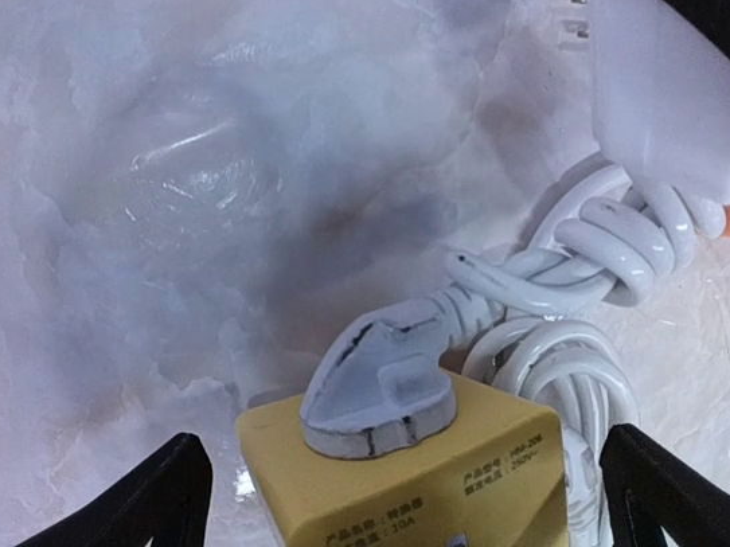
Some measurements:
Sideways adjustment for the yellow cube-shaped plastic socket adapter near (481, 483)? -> That's 1.5 centimeters right.
